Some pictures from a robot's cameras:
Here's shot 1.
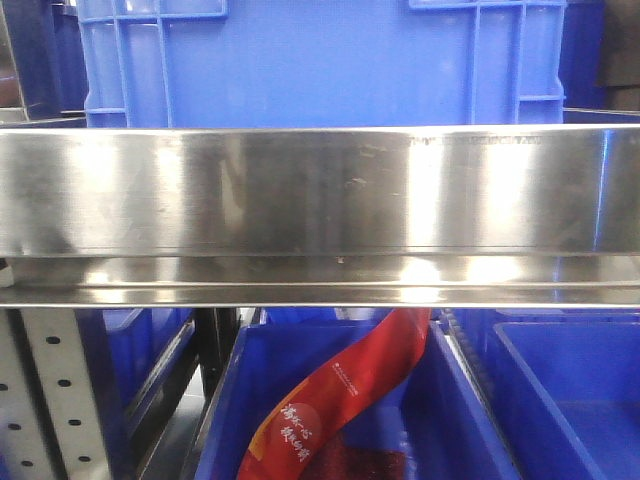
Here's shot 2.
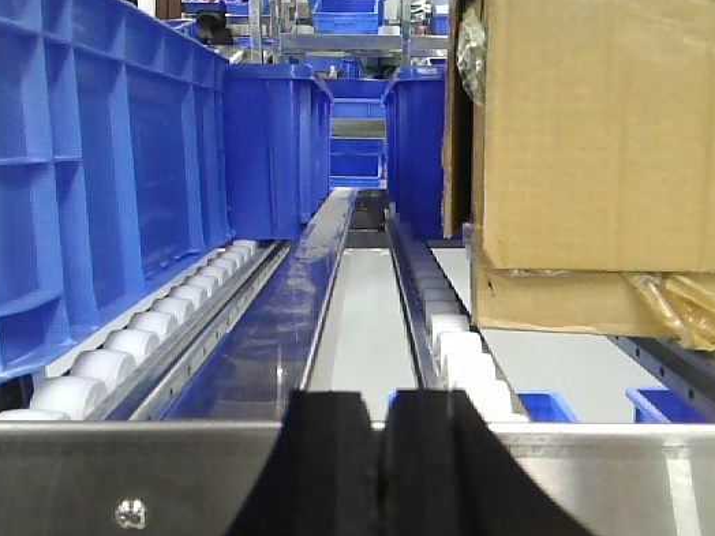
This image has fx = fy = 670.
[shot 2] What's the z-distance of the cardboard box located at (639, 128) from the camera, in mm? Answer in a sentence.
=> I'd say 322mm.
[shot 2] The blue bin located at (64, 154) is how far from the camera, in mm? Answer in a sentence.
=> That's 293mm.
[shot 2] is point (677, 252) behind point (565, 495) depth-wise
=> yes
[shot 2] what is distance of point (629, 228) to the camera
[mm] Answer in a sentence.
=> It's 330mm away.
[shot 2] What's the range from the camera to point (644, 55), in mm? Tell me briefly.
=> 317mm.
